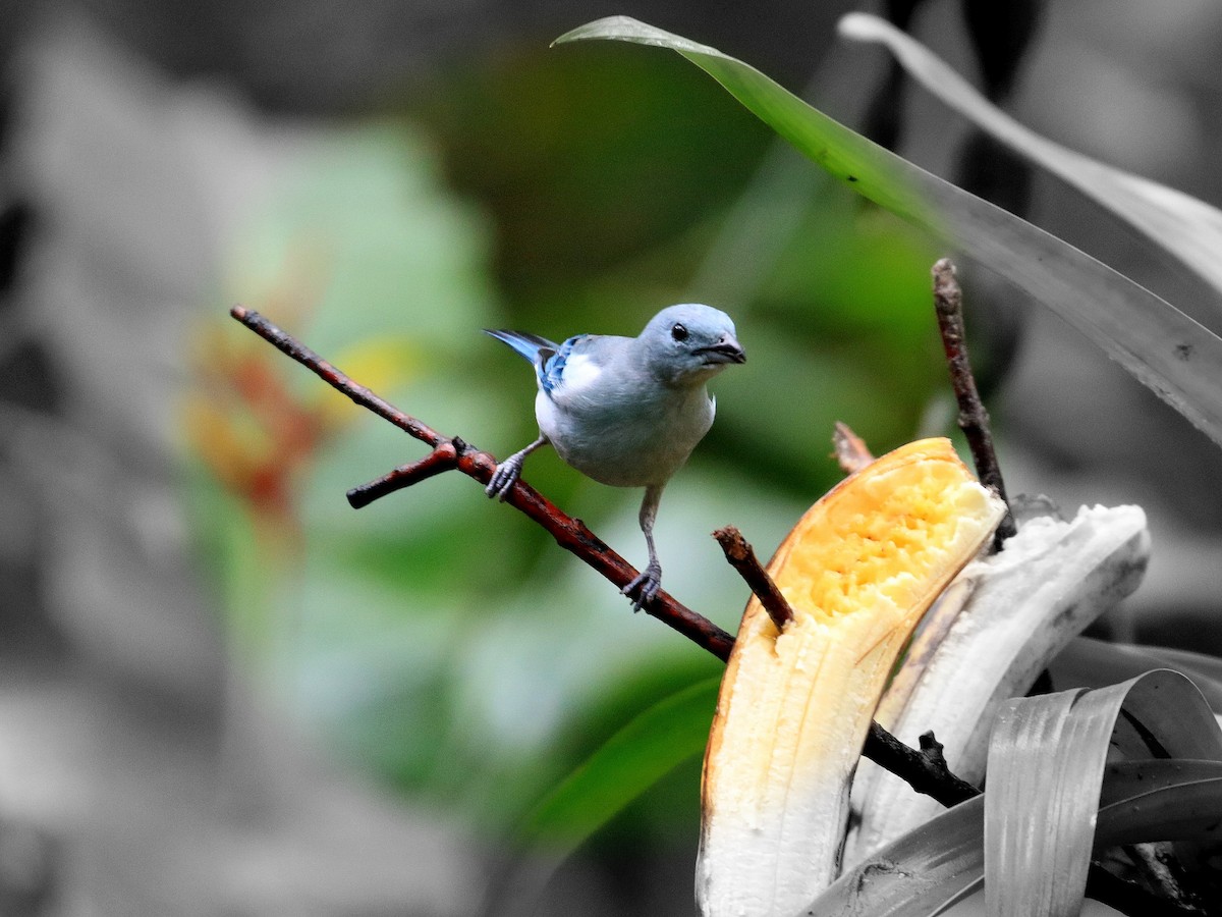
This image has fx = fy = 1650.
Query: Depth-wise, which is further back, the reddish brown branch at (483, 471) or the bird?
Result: the bird
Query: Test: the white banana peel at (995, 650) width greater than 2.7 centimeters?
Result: yes
